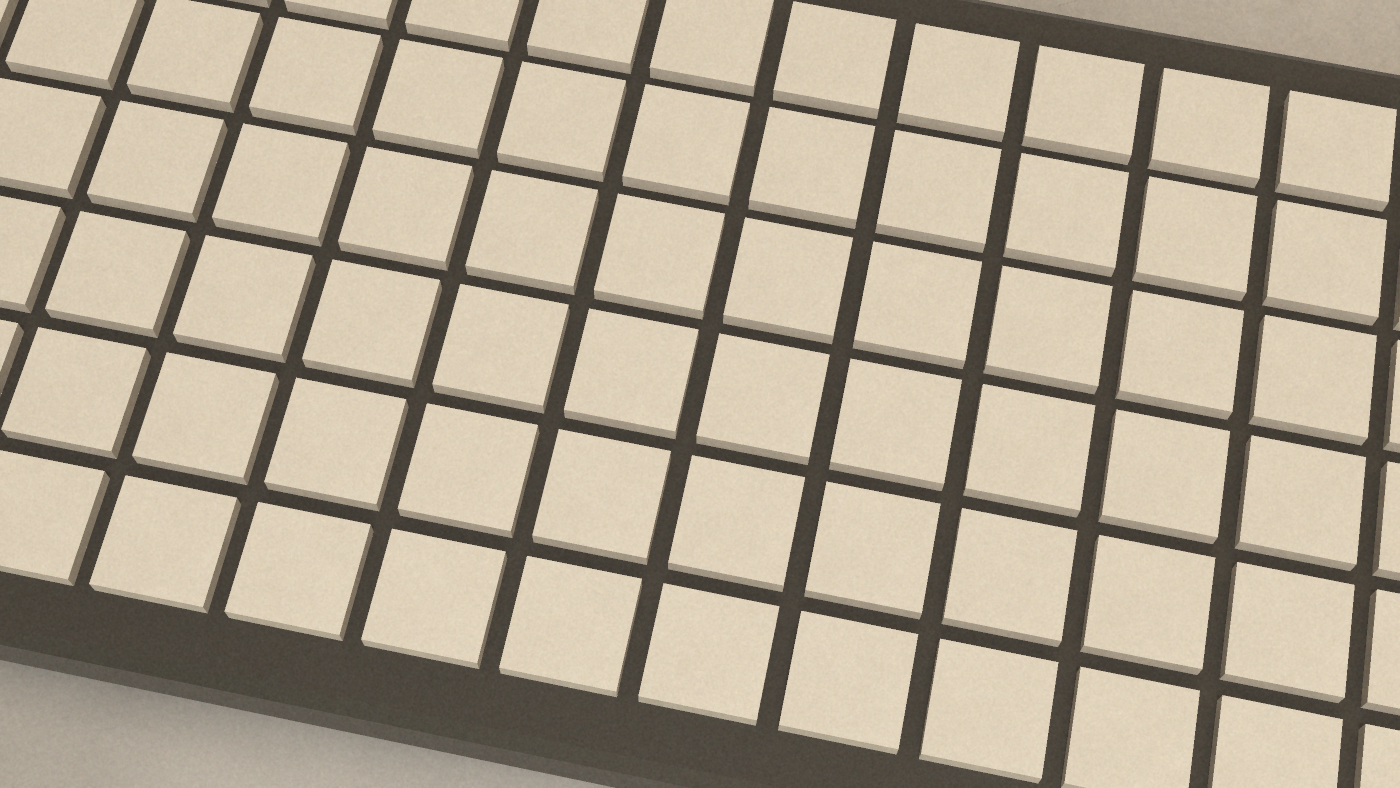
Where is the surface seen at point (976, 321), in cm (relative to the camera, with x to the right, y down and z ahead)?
(4.0, -1.0, 30.3)

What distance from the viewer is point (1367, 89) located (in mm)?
318

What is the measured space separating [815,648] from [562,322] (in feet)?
0.20

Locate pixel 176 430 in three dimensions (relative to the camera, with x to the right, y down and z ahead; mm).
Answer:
(-73, 5, 292)

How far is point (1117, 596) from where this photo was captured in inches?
11.16

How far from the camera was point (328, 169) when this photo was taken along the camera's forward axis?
0.31 metres

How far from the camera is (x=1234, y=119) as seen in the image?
0.31m

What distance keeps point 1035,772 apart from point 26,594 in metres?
0.14

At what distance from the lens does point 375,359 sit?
0.972ft

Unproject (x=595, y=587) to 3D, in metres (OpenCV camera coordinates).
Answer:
(-0.014, 0.026, 0.283)

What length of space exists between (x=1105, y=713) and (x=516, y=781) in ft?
0.27

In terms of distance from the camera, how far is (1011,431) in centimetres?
29.3

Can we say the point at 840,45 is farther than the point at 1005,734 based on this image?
Yes

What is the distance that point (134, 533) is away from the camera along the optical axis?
28.6cm

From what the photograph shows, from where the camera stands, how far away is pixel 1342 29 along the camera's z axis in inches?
13.34

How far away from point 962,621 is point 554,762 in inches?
2.29

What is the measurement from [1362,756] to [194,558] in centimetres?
15.8

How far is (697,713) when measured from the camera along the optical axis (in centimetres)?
28.0

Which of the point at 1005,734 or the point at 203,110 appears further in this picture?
the point at 203,110

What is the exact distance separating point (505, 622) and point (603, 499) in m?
0.02
